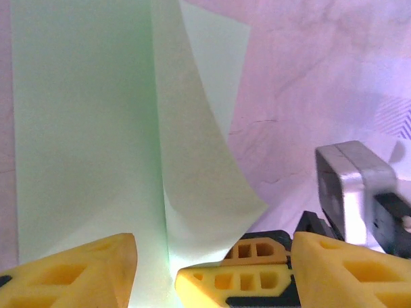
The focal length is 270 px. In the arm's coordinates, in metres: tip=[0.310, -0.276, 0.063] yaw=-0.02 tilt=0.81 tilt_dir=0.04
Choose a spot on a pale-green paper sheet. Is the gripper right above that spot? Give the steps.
Pale-green paper sheet: at (87, 119)
Spot straight below the gripper: (143, 198)
Gap right in the picture: about -0.018 m
Gap up in the picture: about 0.042 m
Picture right, in the arm's axes = (cos(yaw), sin(yaw)) = (cos(-0.02), sin(-0.02)) = (1.000, -0.020)
Picture up, in the arm's axes = (-sin(yaw), cos(yaw)) = (0.020, 1.000)
Move = gap right * picture right + gap up * picture up = -0.018 * (1.000, -0.020) + 0.042 * (0.020, 1.000) = (-0.017, 0.042) m
Target = tip + move = (0.310, -0.276) + (-0.017, 0.042) = (0.293, -0.234) m
Distance to move = sqrt((-0.017)^2 + 0.042^2) = 0.045 m
Lined up (within 0.02 m)? 0.045 >= 0.02, so no
